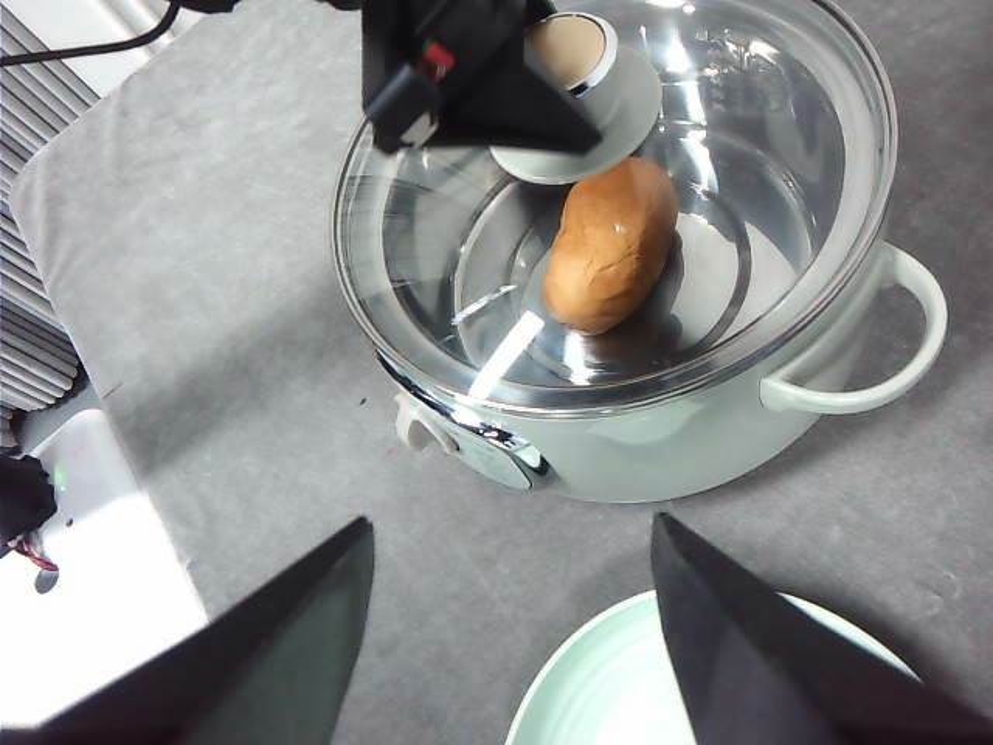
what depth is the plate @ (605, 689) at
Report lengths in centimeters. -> 33.3cm
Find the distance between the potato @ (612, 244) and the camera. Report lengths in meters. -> 0.325m
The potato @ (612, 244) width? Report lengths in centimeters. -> 5.5cm
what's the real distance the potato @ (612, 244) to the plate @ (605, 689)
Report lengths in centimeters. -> 20.9cm
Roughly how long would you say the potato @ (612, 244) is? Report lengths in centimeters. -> 8.8cm
